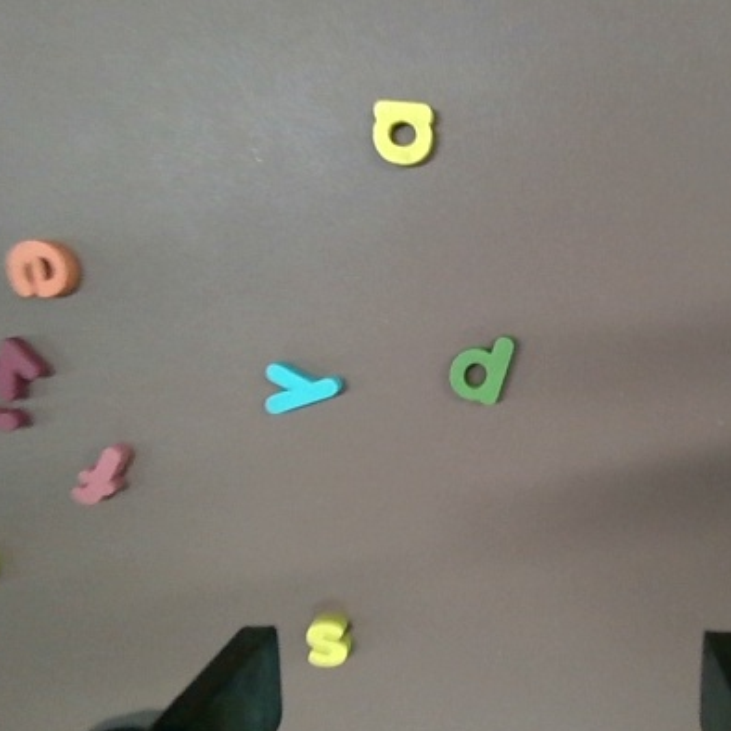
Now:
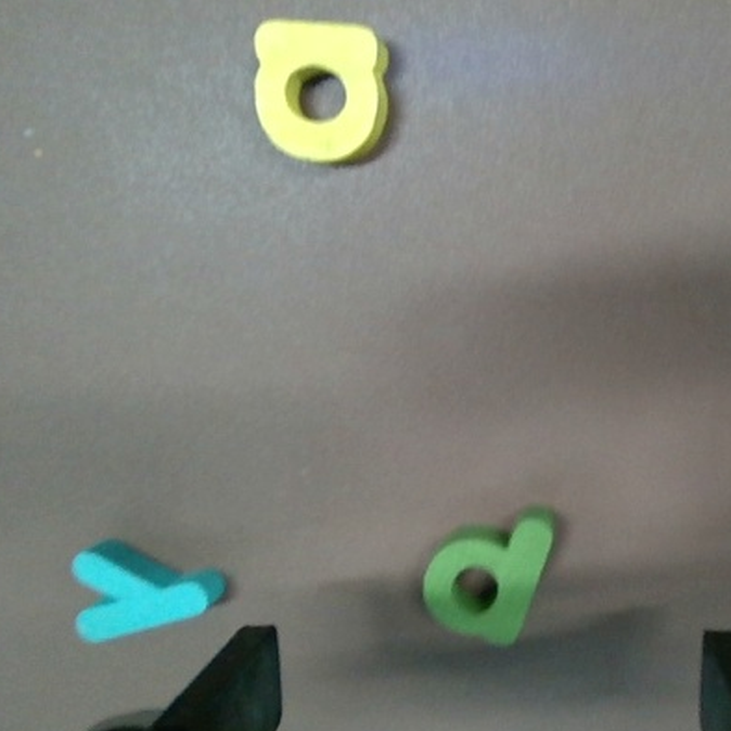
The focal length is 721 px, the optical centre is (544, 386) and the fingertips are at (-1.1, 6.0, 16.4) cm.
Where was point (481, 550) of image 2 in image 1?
[478, 354]
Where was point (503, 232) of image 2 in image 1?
[488, 198]
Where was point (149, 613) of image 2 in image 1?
[305, 396]
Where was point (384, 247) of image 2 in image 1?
[431, 206]
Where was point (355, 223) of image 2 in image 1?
[417, 194]
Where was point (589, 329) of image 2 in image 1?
[530, 245]
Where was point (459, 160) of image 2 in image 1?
[467, 164]
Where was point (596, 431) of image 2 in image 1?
[535, 295]
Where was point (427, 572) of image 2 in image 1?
[451, 367]
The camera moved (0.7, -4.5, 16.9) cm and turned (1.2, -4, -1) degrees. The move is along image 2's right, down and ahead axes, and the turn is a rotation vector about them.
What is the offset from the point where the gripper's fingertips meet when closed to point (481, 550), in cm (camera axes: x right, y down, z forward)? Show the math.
Match in image 1: (478, 354)
Lens distortion: small
Without the rotation = (478, 354) rotated by (-1.2, 4, 1) degrees = (529, 369)
Disparity in y = 369 - 550 = -181 px
Pixels from centre = 369 - 386 = -17 px
Depth = (focal length * move down - pixels from centre * move ahead) / disparity = (721 * (-4.5) - (-17) * 16.9) / (-181) = (-3244.5 - (-287.3)) / (-181) = -2957.2 / (-181) = 16.3 cm
Right of the camera = (x - centre x) * depth / focal length = (481 - 544) * 16.3 / 721 = -1.4 cm
Down from the camera = (y - centre y) * depth / focal length = (550 - 386) * 16.3 / 721 = 3.7 cm
From the fingertips = (right, down, depth) - fingertips = (-1.4, 3.7, 16.3) - (-1.1, 6.0, 16.4) = (-0.3, -2.3, -0.1) cm
Between the fingers? no
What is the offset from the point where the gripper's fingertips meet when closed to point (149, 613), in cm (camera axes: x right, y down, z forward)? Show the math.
Match in image 1: (305, 396)
Lens distortion: small
Without the rotation = (305, 396) rotated by (-1.2, 4, 1) degrees = (359, 407)
Disparity in x = 359 - 149 = 210 px
Pixels from centre = 359 - 544 = -185 px
Depth = (focal length * move right - pixels from centre * move ahead) / disparity = (721 * 0.7 - (-185) * 16.9) / 210 = (504.7 - (-3126.5)) / 210 = 3631.2 / 210 = 17.3 cm
Right of the camera = (x - centre x) * depth / focal length = (149 - 544) * 17.3 / 721 = -9.5 cm
Down from the camera = (y - centre y) * depth / focal length = (613 - 386) * 17.3 / 721 = 5.4 cm
From the fingertips = (right, down, depth) - fingertips = (-9.5, 5.4, 17.3) - (-1.1, 6.0, 16.4) = (-8.4, -0.6, 0.9) cm
Between the fingers? no
